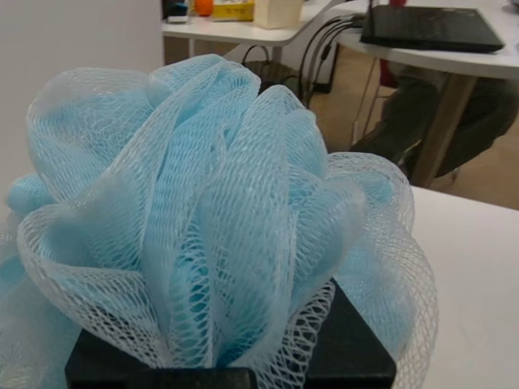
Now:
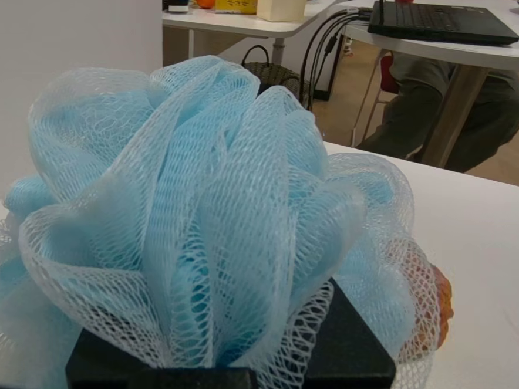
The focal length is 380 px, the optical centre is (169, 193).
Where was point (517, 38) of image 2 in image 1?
[501, 45]
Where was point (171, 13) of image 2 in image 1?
[170, 24]
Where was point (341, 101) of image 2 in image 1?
[343, 93]
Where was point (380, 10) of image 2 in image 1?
[371, 19]
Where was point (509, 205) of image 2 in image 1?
[476, 224]
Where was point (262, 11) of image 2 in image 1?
[259, 18]
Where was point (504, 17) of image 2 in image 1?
[493, 20]
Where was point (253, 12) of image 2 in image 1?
[250, 19]
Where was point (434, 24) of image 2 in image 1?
[423, 32]
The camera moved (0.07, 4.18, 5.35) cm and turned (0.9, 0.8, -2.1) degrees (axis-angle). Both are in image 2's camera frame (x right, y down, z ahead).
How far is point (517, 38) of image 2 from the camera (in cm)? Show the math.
Same point in image 1: (501, 45)
Lens distortion: small
Corrected for the turn = (501, 45) rotated by (-0.9, -0.8, 2.1) degrees = (495, 65)
Disparity in y = 65 − 38 = 27 px
Pixels from centre = 65 − 193 = -128 px
Depth = (focal length × move down − pixels from centre × move ahead) ÷ disparity = (380 × 4.18 − (-128) × 5.35) ÷ 27 = (1588.4 − (-684.8)) ÷ 27 = 2273.2 ÷ 27 = 84.2 cm
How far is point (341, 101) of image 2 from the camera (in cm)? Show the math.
Same point in image 1: (343, 93)
Lens distortion: small
Corrected for the turn = (343, 93) rotated by (-0.9, -0.8, 2.1) degrees = (339, 106)
Disparity in y = 106 − 101 = 5 px, too small to triangulate
Depth ≈ 271.2 cm
